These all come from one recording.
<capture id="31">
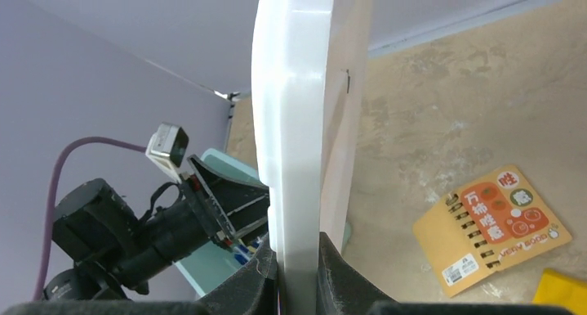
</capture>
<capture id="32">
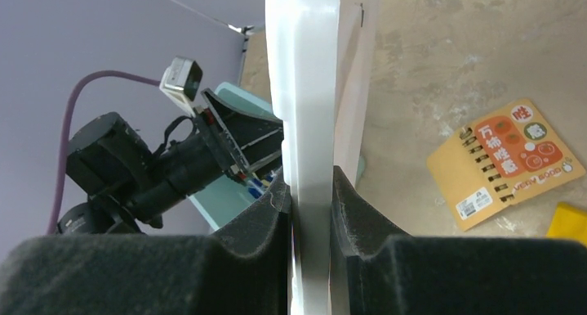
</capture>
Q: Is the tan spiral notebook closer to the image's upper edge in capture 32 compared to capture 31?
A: Yes.
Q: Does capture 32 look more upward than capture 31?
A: No.
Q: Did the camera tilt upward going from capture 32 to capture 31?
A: Yes.
